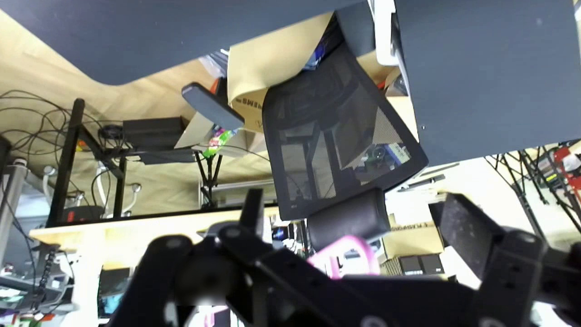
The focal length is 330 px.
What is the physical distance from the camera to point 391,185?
0.966m

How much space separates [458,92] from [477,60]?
95 mm

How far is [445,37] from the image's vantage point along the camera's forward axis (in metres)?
0.897

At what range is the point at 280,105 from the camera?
1259mm

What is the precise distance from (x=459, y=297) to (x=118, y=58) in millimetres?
826

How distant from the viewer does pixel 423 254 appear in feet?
11.963

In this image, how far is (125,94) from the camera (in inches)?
74.87

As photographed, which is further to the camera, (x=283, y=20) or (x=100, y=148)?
(x=100, y=148)

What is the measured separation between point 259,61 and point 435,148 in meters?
0.623

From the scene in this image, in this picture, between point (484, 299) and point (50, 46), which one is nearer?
point (484, 299)

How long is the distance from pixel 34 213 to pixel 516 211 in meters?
4.618

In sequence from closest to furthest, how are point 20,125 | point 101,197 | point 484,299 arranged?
point 484,299
point 20,125
point 101,197

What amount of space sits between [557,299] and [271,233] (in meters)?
1.627

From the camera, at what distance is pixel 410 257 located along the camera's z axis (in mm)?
3604

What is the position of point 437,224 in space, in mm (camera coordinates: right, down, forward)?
(1704, 687, 3896)

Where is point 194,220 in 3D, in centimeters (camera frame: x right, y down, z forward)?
(-46.6, 26.6, 159.3)

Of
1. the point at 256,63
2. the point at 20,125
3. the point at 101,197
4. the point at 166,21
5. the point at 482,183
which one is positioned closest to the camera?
the point at 166,21

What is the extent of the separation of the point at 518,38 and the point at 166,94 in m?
1.693

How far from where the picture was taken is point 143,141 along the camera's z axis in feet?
7.026

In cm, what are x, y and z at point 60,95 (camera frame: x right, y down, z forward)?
(-127.6, -38.8, 183.9)

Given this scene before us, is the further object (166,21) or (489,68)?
(489,68)

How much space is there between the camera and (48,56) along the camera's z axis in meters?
1.599

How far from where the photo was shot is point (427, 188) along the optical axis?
376.9 cm
